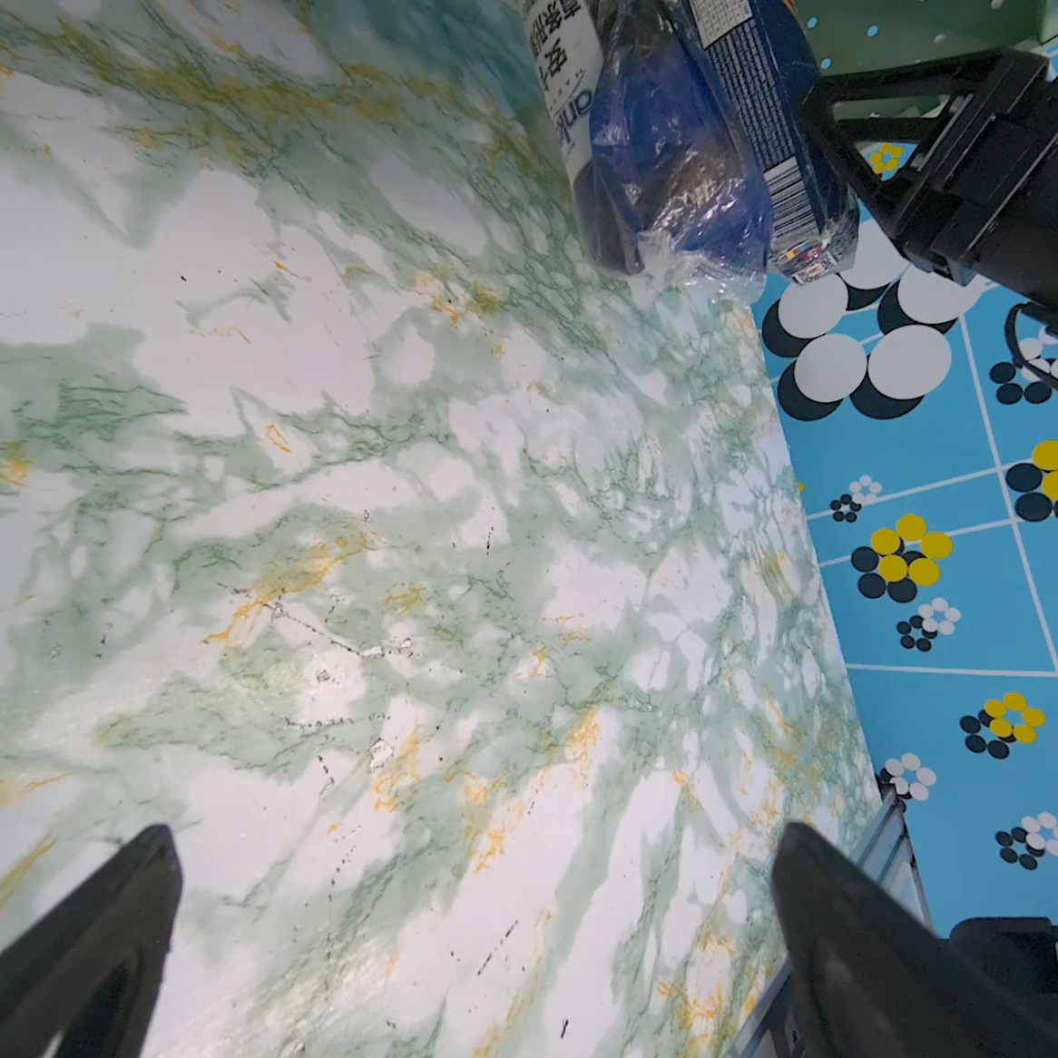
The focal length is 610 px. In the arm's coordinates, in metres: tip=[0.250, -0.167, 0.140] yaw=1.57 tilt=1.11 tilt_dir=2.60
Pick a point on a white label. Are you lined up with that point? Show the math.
White label: at (572, 103)
Spot straight below the gripper: (154, 830)
Offset right in the image ≈ 0.028 m
Offset up in the image ≈ 0.177 m
Image right, in the arm's axes = (cos(yaw), sin(yaw)) = (cos(1.57), sin(1.57)) = (0.001, 1.000)
Image up, in the arm's axes = (-sin(yaw), cos(yaw)) = (-1.000, 0.001)
Move = offset right × image right + offset up × image up = 0.028 × (0.001, 1.000) + 0.177 × (-1.000, 0.001) = (-0.177, 0.028) m
Target = tip + move = (0.250, -0.167) + (-0.177, 0.028) = (0.073, -0.139) m
Length of the move = √((-0.177)² + 0.028²) = 0.179 m
Lined up (within 0.02 m)? 0.179 ≥ 0.02, so no
